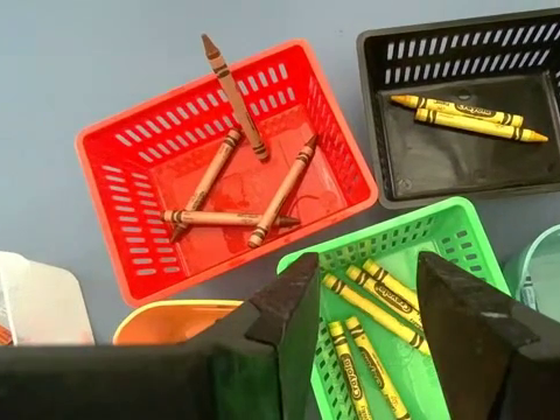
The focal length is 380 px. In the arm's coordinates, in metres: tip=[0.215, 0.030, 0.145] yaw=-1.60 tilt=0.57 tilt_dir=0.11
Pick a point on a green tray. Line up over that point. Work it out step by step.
Green tray: pixel (440, 228)
Where the gripper would land: (367, 280)
Offset right in the image ≈ 0.046 m
Offset up in the image ≈ 0.032 m
Image right, in the arm's axes = (cos(yaw), sin(yaw)) = (cos(-1.60), sin(-1.60)) = (-0.029, -1.000)
Image up, in the arm's axes = (-sin(yaw), cos(yaw)) = (1.000, -0.029)
Move = offset right * image right + offset up * image up = 0.046 * (-0.029, -1.000) + 0.032 * (1.000, -0.029) = (0.031, -0.047) m
Goal = tip + move = (0.215, 0.030) + (0.031, -0.047) = (0.246, -0.017) m
Length of the move = sqrt(0.031^2 + (-0.047)^2) = 0.056 m
Lined up to begin with (within 0.02 m)? 0.056 >= 0.02, so no
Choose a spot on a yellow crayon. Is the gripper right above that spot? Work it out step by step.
Yellow crayon: pixel (417, 103)
Where the gripper would land: (367, 280)
Offset right in the image ≈ 0.037 m
Offset up in the image ≈ 0.122 m
Image right, in the arm's axes = (cos(yaw), sin(yaw)) = (cos(-1.60), sin(-1.60)) = (-0.029, -1.000)
Image up, in the arm's axes = (-sin(yaw), cos(yaw)) = (1.000, -0.029)
Move = offset right * image right + offset up * image up = 0.037 * (-0.029, -1.000) + 0.122 * (1.000, -0.029) = (0.121, -0.041) m
Goal = tip + move = (0.215, 0.030) + (0.121, -0.041) = (0.336, -0.011) m
Length of the move = sqrt(0.121^2 + (-0.041)^2) = 0.128 m
Lined up (within 0.02 m)? 0.128 >= 0.02, so no
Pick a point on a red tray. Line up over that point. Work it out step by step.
Red tray: pixel (146, 151)
Where the gripper would land: (367, 280)
Offset right in the image ≈ -0.149 m
Offset up in the image ≈ 0.087 m
Image right, in the arm's axes = (cos(yaw), sin(yaw)) = (cos(-1.60), sin(-1.60)) = (-0.029, -1.000)
Image up, in the arm's axes = (-sin(yaw), cos(yaw)) = (1.000, -0.029)
Move = offset right * image right + offset up * image up = -0.149 * (-0.029, -1.000) + 0.087 * (1.000, -0.029) = (0.091, 0.146) m
Goal = tip + move = (0.215, 0.030) + (0.091, 0.146) = (0.306, 0.176) m
Length of the move = sqrt(0.091^2 + 0.146^2) = 0.172 m
Lined up to begin with (within 0.02 m)? 0.172 >= 0.02, so no
